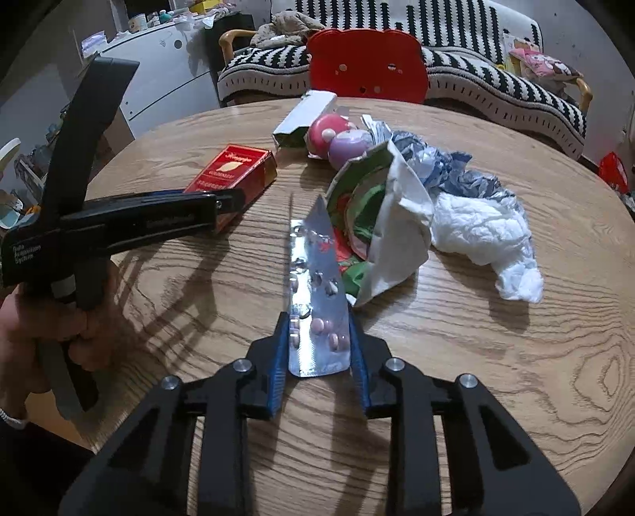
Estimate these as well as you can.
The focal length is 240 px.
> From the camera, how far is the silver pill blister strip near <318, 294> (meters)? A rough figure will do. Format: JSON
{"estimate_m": 0.13}
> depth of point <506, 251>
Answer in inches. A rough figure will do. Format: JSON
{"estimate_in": 5}
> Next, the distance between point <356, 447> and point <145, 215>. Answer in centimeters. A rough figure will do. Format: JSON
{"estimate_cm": 15}
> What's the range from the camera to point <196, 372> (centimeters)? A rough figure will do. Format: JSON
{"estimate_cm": 12}
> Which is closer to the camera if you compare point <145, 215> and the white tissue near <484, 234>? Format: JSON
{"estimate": "point <145, 215>"}
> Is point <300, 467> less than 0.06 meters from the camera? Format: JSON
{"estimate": false}
